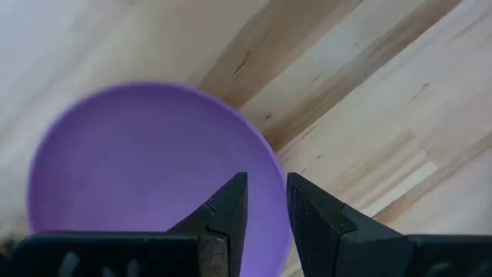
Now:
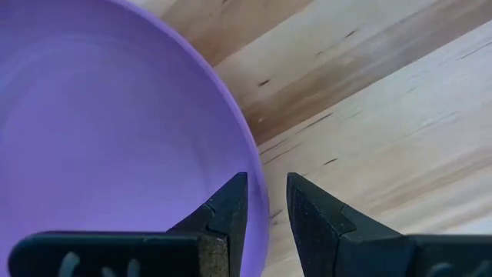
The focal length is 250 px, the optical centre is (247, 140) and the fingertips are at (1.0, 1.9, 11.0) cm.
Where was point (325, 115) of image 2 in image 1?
[316, 124]
